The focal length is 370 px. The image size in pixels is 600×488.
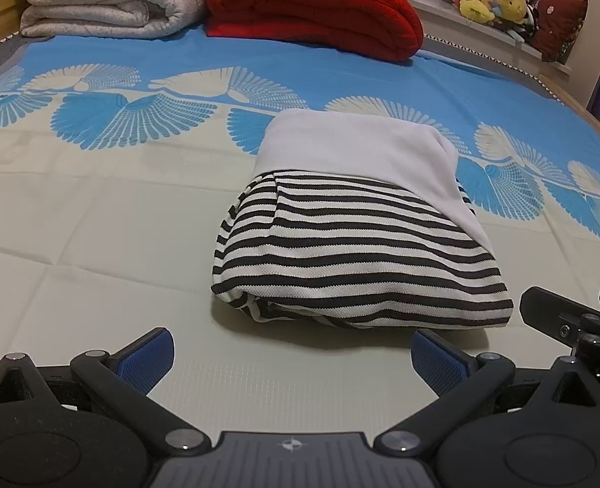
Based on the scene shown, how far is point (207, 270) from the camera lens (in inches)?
13.26

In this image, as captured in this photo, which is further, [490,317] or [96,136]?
[96,136]

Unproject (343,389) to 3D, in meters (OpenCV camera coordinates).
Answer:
(0.035, 0.117, 0.280)

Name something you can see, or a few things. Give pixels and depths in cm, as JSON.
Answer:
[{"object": "bed sheet", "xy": [56, 260], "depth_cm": 30.7}]

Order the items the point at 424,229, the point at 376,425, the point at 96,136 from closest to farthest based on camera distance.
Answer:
the point at 376,425
the point at 424,229
the point at 96,136

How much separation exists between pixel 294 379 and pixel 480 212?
1.230 feet

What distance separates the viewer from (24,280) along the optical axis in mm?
283

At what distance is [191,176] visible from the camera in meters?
0.425

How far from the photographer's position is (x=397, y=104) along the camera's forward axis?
70.3 cm

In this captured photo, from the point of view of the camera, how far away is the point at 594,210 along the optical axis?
0.603 metres

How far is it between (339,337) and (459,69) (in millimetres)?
1097

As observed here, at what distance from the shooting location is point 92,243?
33.1cm

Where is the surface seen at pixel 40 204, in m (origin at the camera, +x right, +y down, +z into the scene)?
(-0.301, -0.046, 0.350)

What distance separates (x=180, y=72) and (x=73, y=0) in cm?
50.3

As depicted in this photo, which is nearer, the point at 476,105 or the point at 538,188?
the point at 538,188

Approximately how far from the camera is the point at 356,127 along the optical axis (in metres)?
0.403

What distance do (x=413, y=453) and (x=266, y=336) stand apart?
0.253 m

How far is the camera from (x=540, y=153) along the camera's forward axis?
0.720m
